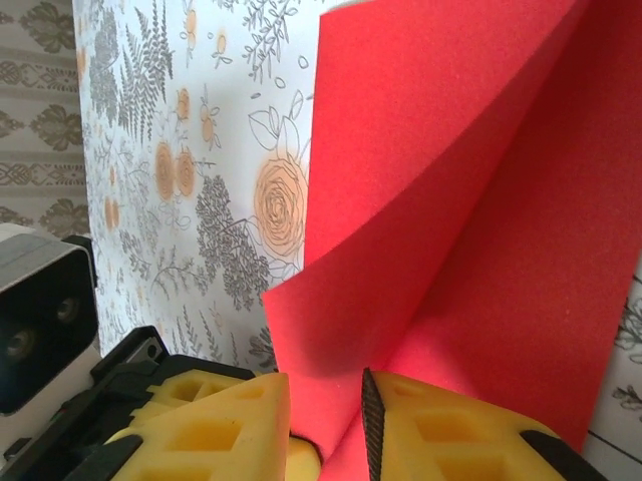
- Which horizontal and vertical shift centers the end effector on the red paper @ (419, 115)? A rough figure will do. Reply in plain English.
- Pointing the fingers straight at the red paper @ (419, 115) calls for a shift of 2 cm right and 6 cm up.
- Determine the axial distance between the fingertips and the red paper @ (419, 115). A rough figure will do. Reply in plain English.
- Depth-wise, along the approach, the red paper @ (419, 115) lies in front of the fingers by 4 cm.
